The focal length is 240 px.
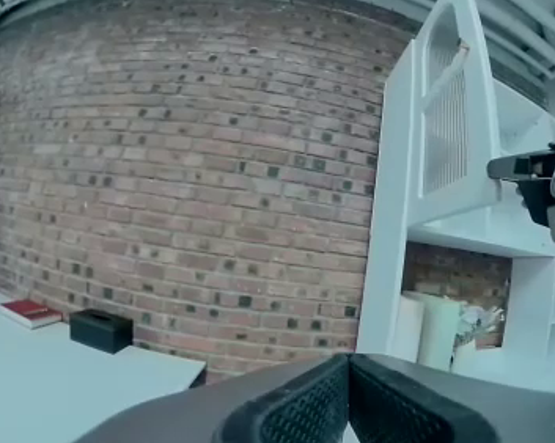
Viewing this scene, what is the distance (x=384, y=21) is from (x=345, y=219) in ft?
3.661

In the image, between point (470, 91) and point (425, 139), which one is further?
point (425, 139)

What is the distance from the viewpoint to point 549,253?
0.493 m

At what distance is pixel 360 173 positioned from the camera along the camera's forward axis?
2.818 ft

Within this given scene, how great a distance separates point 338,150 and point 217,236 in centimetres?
54.4

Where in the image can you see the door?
(447, 102)

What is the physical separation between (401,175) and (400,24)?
1081 mm

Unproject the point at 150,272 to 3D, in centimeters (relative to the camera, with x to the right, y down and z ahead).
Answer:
(-46.2, 17.4, 84.4)

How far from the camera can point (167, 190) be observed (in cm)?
88.0

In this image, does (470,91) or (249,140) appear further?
(249,140)

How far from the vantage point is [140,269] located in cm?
84.7

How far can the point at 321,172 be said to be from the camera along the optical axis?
0.866 m

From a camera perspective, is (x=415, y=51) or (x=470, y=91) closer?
(x=470, y=91)

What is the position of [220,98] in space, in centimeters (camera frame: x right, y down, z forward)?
(-23.9, -48.3, 92.2)

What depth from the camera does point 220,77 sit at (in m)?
0.937

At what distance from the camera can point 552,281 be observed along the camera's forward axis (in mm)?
476

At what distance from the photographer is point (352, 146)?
0.876 m

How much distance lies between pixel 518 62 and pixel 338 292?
1983 mm
